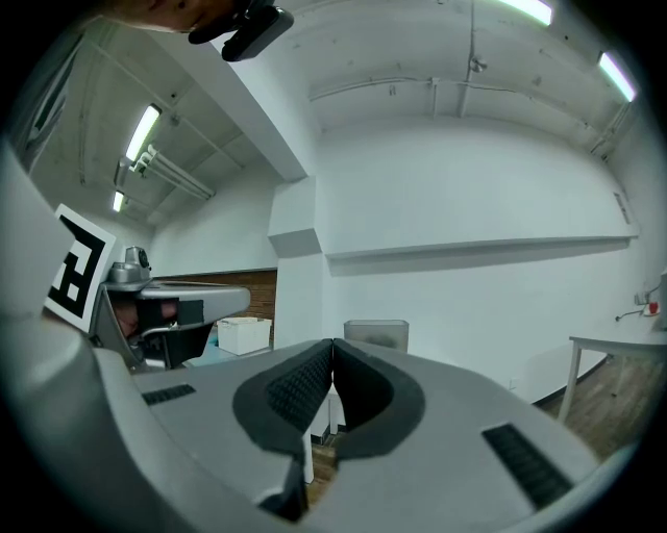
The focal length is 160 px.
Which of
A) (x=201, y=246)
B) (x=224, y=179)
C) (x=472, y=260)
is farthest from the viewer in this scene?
(x=224, y=179)

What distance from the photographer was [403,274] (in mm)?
1094

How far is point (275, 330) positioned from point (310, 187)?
3.724 feet

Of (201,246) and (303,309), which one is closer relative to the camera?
(303,309)

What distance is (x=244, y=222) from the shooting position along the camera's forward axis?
163.3 cm

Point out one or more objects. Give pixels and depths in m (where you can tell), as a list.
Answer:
- grey bin (375, 336)
- white perforated box (242, 336): 0.862 m

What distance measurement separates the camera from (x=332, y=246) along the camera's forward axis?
115.3 cm

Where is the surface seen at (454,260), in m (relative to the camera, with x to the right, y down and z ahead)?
(0.897, -0.030, 0.988)

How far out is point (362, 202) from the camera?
1.17m

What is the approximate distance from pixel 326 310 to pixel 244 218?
4.688 ft

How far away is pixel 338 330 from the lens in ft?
3.77

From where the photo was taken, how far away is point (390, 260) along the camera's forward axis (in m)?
1.15

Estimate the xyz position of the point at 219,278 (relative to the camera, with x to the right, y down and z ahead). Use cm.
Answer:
(-143.5, 17.2, 174.1)

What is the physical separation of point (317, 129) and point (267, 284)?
5.848 ft

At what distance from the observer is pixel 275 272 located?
1.48 metres

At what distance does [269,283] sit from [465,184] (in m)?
1.91

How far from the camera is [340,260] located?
1277mm

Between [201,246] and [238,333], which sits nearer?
[238,333]
